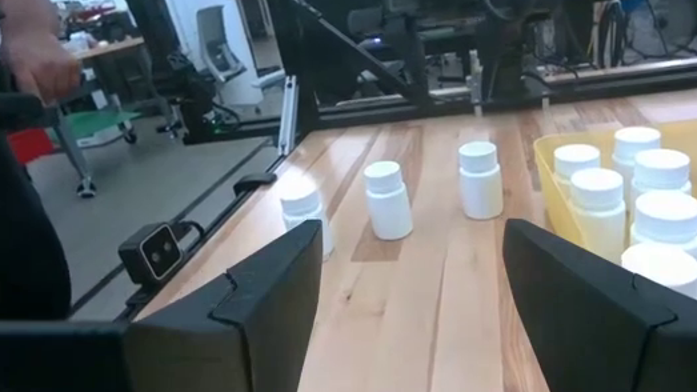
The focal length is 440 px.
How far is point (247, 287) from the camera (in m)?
0.069
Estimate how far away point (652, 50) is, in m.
3.388
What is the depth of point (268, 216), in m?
0.529
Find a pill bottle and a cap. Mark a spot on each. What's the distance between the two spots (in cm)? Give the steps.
Pill bottle: at (599, 206), depth ≈ 31.1 cm
Cap: at (577, 156), depth ≈ 35.9 cm
Difference in the image plane ≈ 3.7 cm
Depth difference = 35.9 − 31.1 = 4.8 cm
Total distance = √(difference in the image plane² + depth difference²) = √(3.7² + 4.8²) = 6.1 cm
